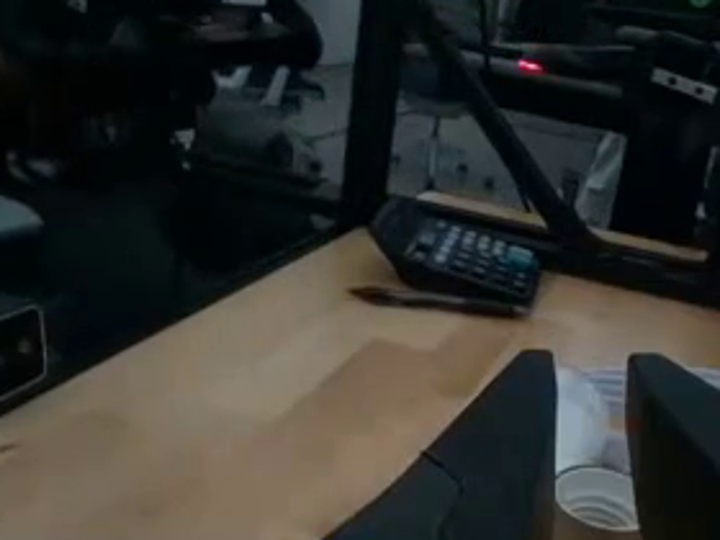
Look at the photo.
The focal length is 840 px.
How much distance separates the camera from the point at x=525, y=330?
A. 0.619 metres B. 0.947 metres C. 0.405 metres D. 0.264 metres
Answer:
A
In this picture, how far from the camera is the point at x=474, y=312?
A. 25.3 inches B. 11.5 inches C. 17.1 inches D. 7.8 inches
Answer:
A
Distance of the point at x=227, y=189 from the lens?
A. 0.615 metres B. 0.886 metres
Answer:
B
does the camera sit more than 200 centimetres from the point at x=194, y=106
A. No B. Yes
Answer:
A
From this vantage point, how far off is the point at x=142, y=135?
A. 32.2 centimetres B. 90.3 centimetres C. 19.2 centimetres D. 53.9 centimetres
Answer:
B
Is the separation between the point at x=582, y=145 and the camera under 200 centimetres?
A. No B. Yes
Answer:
B
